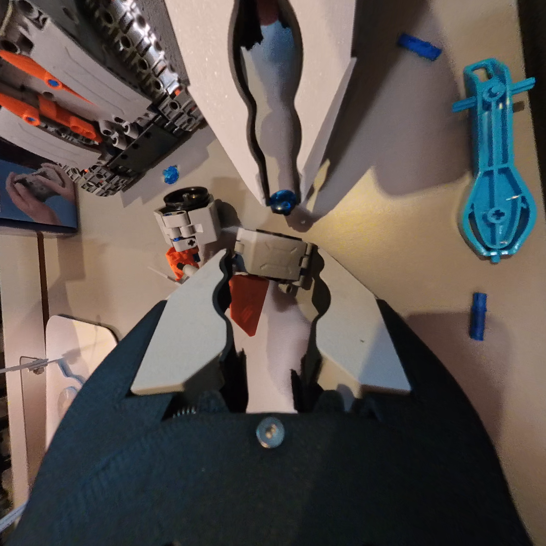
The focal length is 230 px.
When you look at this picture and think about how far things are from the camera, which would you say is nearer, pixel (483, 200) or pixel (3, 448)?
Pixel (483, 200).
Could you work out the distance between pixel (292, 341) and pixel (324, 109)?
5.4 inches.
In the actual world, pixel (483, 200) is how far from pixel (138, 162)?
9.8 inches.
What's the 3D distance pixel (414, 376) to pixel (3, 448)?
116.9 inches.
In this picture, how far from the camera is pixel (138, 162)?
8.0 inches.
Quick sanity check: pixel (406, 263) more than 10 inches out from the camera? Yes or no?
No.
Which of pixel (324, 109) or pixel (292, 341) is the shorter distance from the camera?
Pixel (324, 109).
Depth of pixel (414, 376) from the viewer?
2.5 inches.
